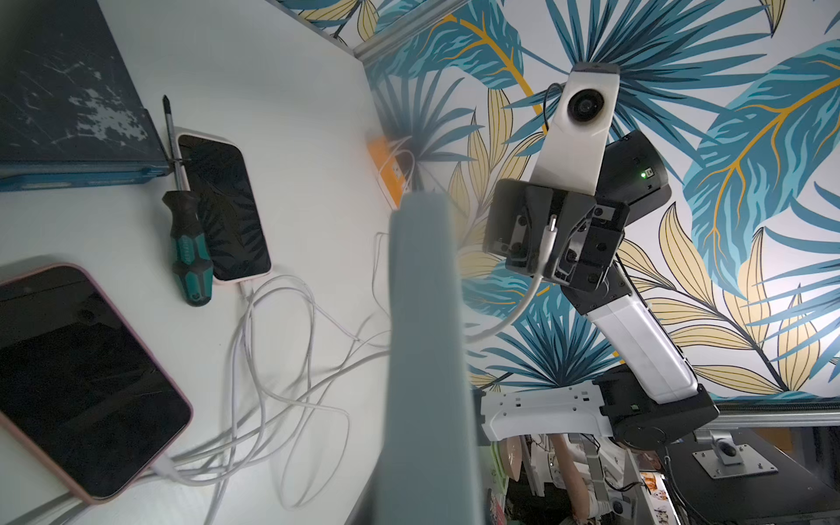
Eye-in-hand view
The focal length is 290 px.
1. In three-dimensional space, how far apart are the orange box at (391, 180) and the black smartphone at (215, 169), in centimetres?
My estimate is 41.0 cm.
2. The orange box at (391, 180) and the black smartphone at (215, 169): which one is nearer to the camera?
The closer one is the black smartphone.
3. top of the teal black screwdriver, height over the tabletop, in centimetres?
Its top is 3.4 cm up.
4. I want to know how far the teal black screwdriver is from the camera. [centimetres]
That's 26.7 cm.
